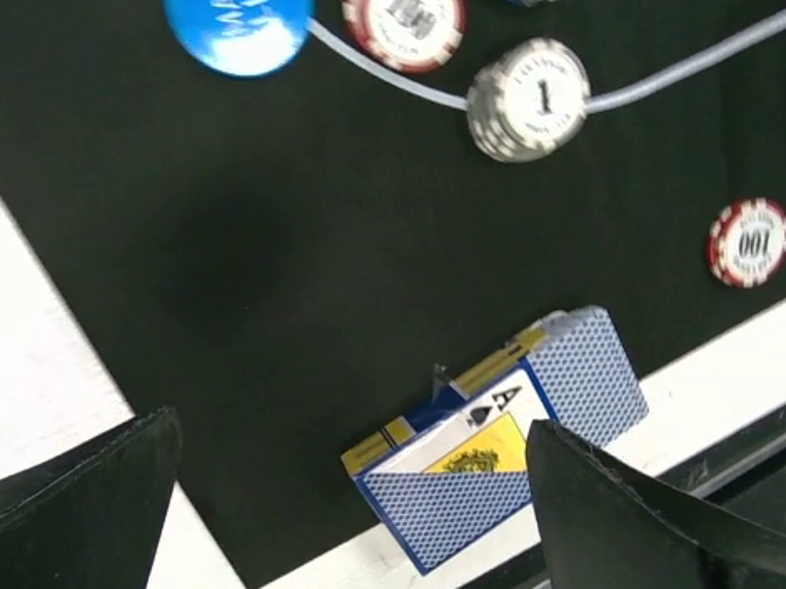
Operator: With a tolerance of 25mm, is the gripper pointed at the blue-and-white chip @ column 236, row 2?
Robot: no
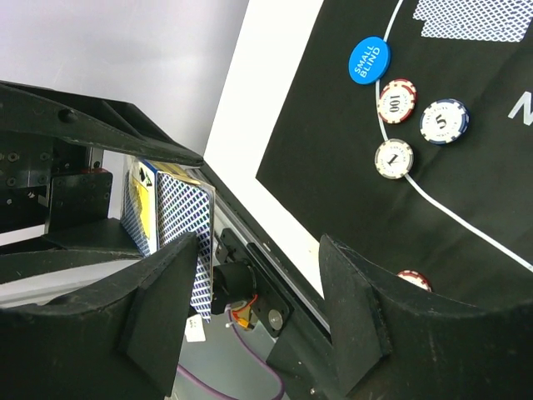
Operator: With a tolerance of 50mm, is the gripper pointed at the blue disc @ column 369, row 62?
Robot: no
